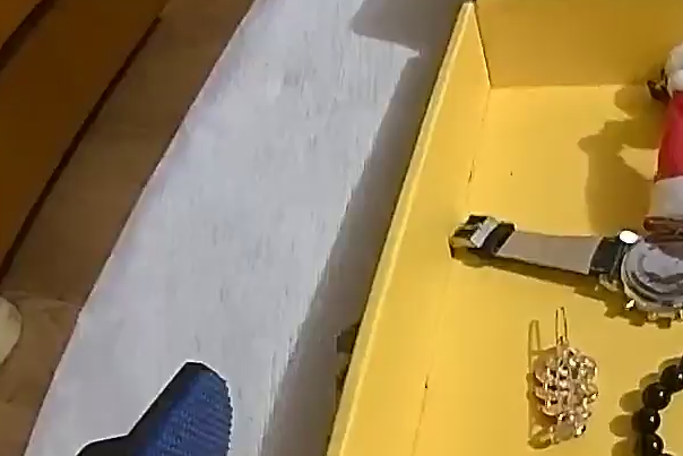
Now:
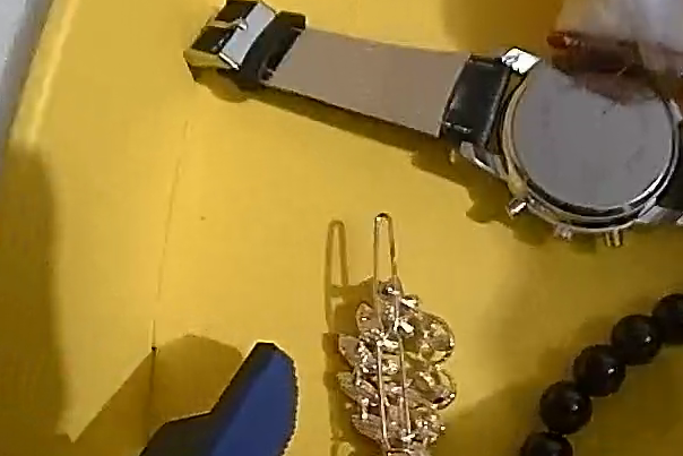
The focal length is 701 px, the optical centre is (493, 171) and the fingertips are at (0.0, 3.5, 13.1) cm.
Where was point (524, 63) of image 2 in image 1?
[631, 239]
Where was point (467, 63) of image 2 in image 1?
[601, 241]
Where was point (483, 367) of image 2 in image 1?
[612, 383]
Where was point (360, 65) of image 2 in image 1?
[544, 245]
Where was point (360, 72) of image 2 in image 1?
[544, 248]
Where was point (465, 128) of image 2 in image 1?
[601, 269]
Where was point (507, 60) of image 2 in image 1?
[622, 237]
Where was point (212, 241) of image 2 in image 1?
[465, 333]
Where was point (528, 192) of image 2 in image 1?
[635, 298]
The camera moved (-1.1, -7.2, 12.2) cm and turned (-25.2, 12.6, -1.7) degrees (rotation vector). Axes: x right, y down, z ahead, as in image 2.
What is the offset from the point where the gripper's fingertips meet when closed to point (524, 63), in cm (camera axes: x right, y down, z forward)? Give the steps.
Match in image 1: (631, 239)
Lens distortion: small
With the camera's turn undone = (631, 239) rotated by (25.2, -12.6, 1.7) degrees = (478, -77)
Disparity in y = -77 - 63 = -140 px
Pixels from centre = -77 - 171 = -248 px
Depth = (focal length × move down - pixels from centre × move ahead) / disparity = (701 × (-7.2) - (-248) × 12.2) / (-140) = (-5047.2 - (-3025.6)) / (-140) = -2021.6 / (-140) = 14.4 cm
Right of the camera = (x - centre x) × depth / focal length = (524 - 493) × 14.4 / 701 = 0.6 cm
Down from the camera = (y - centre y) × depth / focal length = (63 - 171) × 14.4 / 701 = -2.2 cm
From the fingertips = (right, down, depth) - fingertips = (0.6, -2.2, 14.4) - (0.0, 3.5, 13.1) = (0.6, -5.7, 1.3) cm
Between the fingers? no
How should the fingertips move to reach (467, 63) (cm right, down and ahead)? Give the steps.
Match in image 1: (601, 241)
Lens distortion: small
With the camera's turn undone = (601, 241) rotated by (25.2, -12.6, 1.7) degrees = (448, -77)
Disparity in y = -77 - 63 = -140 px
Pixels from centre = -77 - 171 = -248 px
Depth = (focal length × move down - pixels from centre × move ahead) / disparity = (701 × (-7.2) - (-248) × 12.2) / (-140) = (-5047.2 - (-3025.6)) / (-140) = -2021.6 / (-140) = 14.4 cm
Right of the camera = (x - centre x) × depth / focal length = (467 - 493) × 14.4 / 701 = -0.5 cm
Down from the camera = (y - centre y) × depth / focal length = (63 - 171) × 14.4 / 701 = -2.2 cm
From the fingertips = (right, down, depth) - fingertips = (-0.5, -2.2, 14.4) - (0.0, 3.5, 13.1) = (-0.5, -5.7, 1.3) cm
Between the fingers? no
